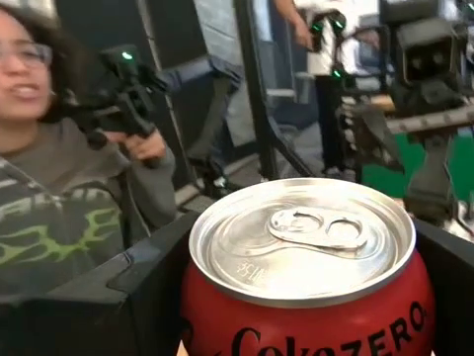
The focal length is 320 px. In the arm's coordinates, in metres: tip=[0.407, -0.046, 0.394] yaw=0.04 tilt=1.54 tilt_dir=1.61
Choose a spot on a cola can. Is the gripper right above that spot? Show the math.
Cola can: at (306, 283)
Where the gripper would land: (305, 229)
Offset right in the picture ≈ -0.003 m
Offset up in the picture ≈ -0.040 m
Picture right, in the arm's axes = (cos(yaw), sin(yaw)) = (cos(0.04), sin(0.04)) = (0.999, 0.040)
Picture up, in the arm's axes = (-sin(yaw), cos(yaw)) = (-0.040, 0.999)
Move = offset right × picture right + offset up × picture up = -0.003 × (0.999, 0.040) + (-0.040) × (-0.040, 0.999) = (-0.001, -0.040) m
Goal = tip + move = (0.407, -0.046) + (-0.001, -0.040) = (0.406, -0.086) m
Distance to move = √((-0.001)² + (-0.040)²) = 0.040 m
Lined up (within 0.02 m)? 0.040 ≥ 0.02, so no
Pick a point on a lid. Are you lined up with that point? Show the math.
Lid: at (301, 242)
Where the gripper would land: (305, 229)
Offset right in the picture ≈ -0.003 m
Offset up in the picture ≈ -0.028 m
Picture right, in the arm's axes = (cos(yaw), sin(yaw)) = (cos(0.04), sin(0.04)) = (0.999, 0.040)
Picture up, in the arm's axes = (-sin(yaw), cos(yaw)) = (-0.040, 0.999)
Move = offset right × picture right + offset up × picture up = -0.003 × (0.999, 0.040) + (-0.028) × (-0.040, 0.999) = (-0.002, -0.028) m
Goal = tip + move = (0.407, -0.046) + (-0.002, -0.028) = (0.405, -0.074) m
Distance to move = √((-0.002)² + (-0.028)²) = 0.028 m
Lined up (within 0.02 m)? 0.028 ≥ 0.02, so no
